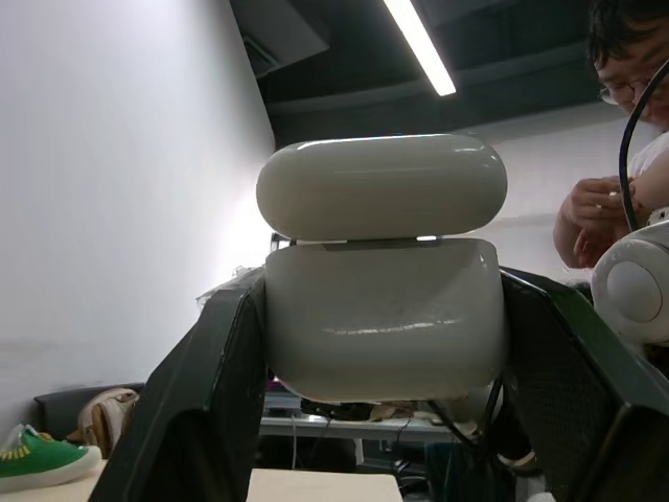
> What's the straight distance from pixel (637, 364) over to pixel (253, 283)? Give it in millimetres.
roughly 70 millimetres
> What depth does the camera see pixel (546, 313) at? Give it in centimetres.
Approximately 7.4 centimetres.
